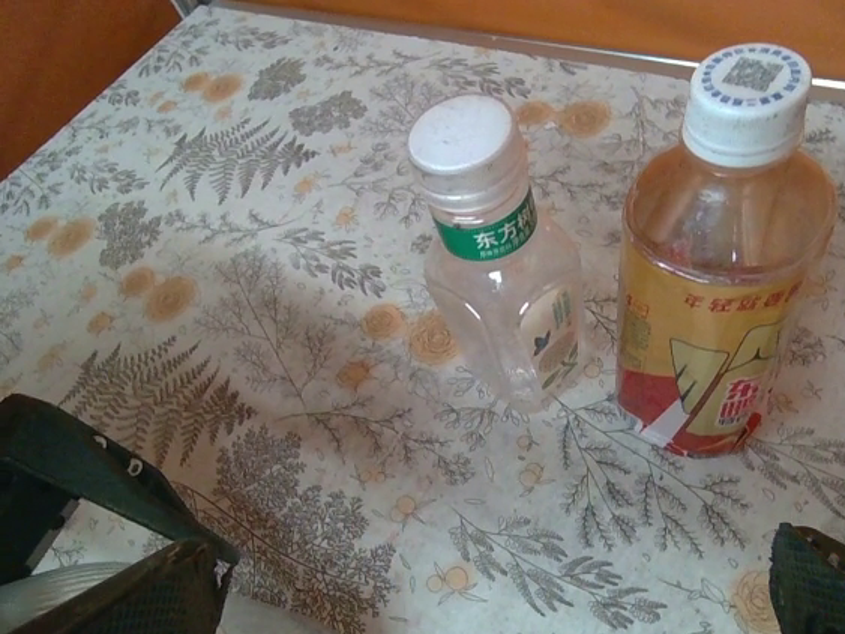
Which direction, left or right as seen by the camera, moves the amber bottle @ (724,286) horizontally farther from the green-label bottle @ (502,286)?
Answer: right
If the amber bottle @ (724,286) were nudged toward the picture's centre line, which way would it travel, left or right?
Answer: left
